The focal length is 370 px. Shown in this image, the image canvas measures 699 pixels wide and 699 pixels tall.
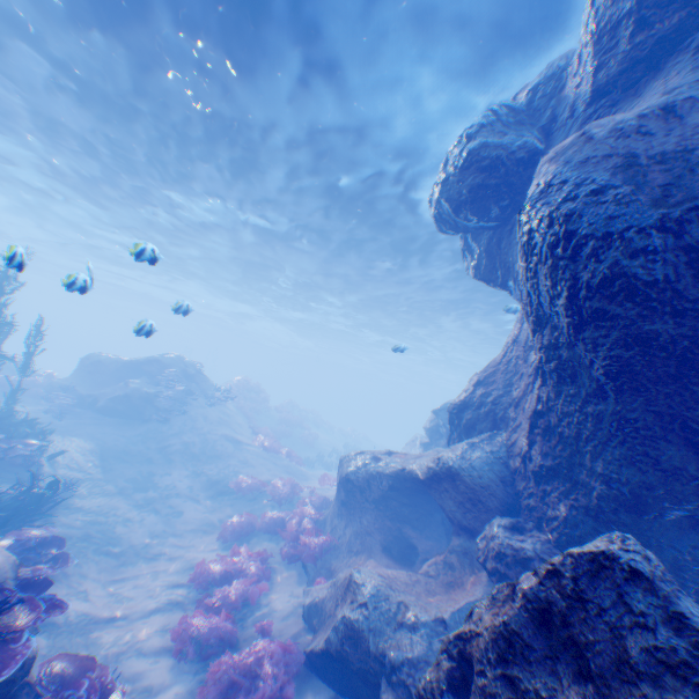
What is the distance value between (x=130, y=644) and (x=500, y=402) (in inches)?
376

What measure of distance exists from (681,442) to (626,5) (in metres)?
6.00

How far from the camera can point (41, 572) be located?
6.27 metres

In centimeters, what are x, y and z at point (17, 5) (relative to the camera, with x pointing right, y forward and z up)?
(-922, 1013, 956)

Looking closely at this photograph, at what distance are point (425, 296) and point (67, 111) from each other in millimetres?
20972

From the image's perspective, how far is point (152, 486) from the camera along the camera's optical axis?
14386 millimetres

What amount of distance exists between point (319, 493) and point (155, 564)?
698cm

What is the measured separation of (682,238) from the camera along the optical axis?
3.94 m

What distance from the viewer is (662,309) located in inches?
161

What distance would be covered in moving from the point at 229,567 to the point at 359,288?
2094 cm

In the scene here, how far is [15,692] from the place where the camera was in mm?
4767

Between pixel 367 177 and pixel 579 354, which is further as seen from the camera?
pixel 367 177

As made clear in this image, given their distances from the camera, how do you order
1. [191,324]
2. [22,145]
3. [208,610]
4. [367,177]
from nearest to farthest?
[208,610]
[367,177]
[22,145]
[191,324]

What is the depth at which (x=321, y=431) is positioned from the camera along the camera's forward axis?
3939cm

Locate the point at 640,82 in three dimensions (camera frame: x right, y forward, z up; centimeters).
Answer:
(430, 558, 395)

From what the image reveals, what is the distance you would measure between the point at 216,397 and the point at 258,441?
4.18 meters

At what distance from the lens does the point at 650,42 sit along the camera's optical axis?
5.29m

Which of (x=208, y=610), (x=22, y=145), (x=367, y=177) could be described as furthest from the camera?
(x=22, y=145)

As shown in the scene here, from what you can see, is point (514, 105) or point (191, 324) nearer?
point (514, 105)

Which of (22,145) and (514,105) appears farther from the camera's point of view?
(22,145)

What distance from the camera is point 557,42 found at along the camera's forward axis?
8127 mm

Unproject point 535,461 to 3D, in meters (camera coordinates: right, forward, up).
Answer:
(3.16, 6.38, -1.91)

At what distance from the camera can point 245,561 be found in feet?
33.9
